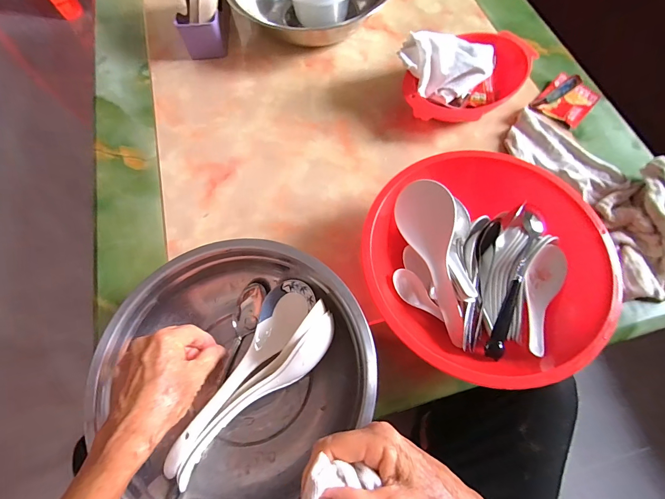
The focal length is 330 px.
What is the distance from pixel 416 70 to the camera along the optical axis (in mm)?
454

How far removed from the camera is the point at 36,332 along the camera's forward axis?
3.453 ft

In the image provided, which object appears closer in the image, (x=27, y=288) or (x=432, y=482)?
(x=432, y=482)

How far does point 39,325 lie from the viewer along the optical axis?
3.481 ft

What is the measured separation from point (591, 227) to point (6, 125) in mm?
1694

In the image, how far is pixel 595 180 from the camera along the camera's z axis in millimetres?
431

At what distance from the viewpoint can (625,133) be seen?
48.8 centimetres

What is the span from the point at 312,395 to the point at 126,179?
399 millimetres

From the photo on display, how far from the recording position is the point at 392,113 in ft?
1.656

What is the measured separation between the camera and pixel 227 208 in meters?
0.451

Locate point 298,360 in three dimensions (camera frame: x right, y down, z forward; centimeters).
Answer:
(-3.3, 10.8, 32.3)

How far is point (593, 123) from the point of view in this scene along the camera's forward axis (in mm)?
490

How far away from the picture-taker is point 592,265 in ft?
1.126

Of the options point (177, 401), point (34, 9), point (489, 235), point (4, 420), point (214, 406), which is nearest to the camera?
point (177, 401)

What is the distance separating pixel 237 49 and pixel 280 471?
2.087 ft

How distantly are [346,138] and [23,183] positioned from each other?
4.046 ft

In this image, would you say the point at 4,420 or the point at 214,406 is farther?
the point at 4,420

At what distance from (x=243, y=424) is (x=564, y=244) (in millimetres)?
401

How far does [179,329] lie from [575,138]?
22.45 inches

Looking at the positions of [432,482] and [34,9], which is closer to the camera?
[432,482]

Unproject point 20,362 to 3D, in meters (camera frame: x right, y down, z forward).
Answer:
(-0.957, 0.345, 1.012)

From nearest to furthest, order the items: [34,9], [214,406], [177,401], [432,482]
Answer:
[432,482]
[177,401]
[214,406]
[34,9]

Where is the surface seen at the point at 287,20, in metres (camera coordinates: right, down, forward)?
(-0.084, -0.426, 0.614)
